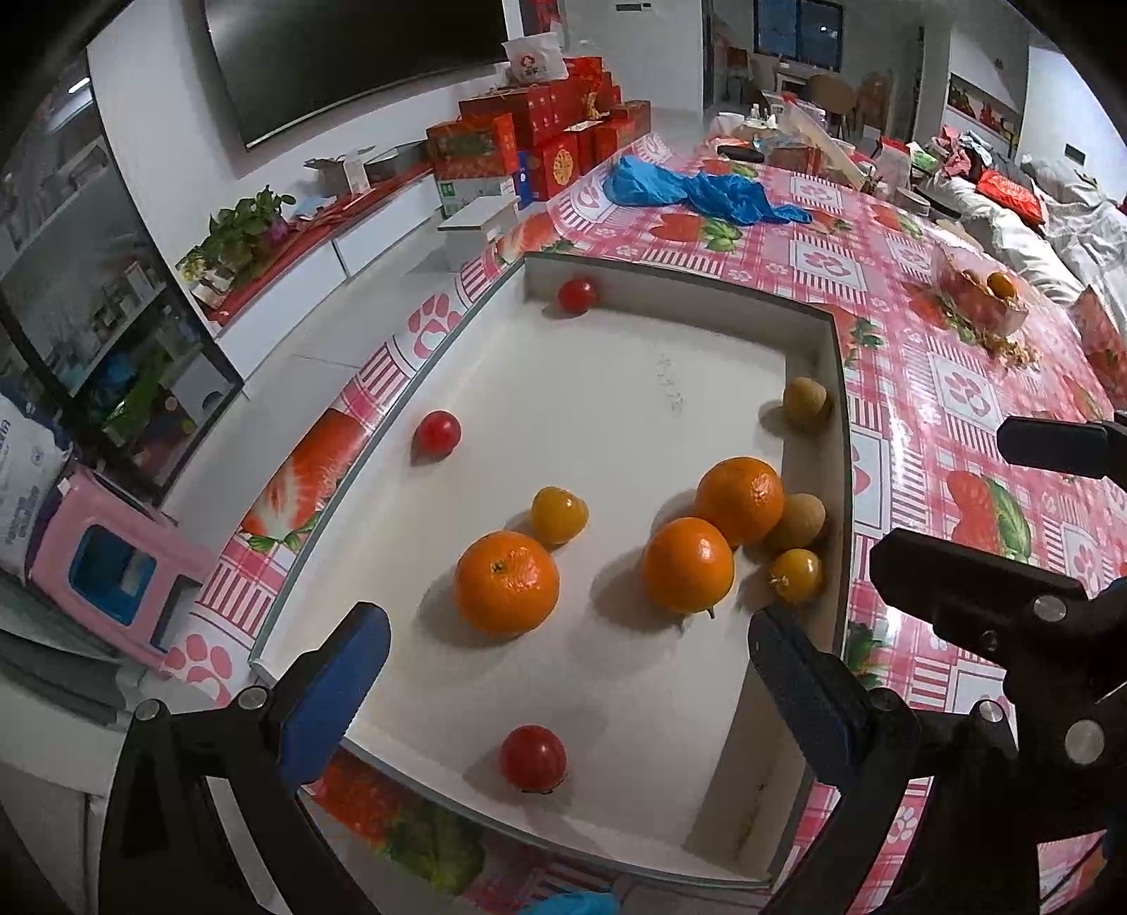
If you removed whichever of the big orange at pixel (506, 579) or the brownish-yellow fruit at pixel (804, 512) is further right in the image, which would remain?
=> the big orange
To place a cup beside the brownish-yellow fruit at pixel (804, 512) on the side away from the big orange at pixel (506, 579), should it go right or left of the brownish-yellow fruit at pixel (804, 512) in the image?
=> right
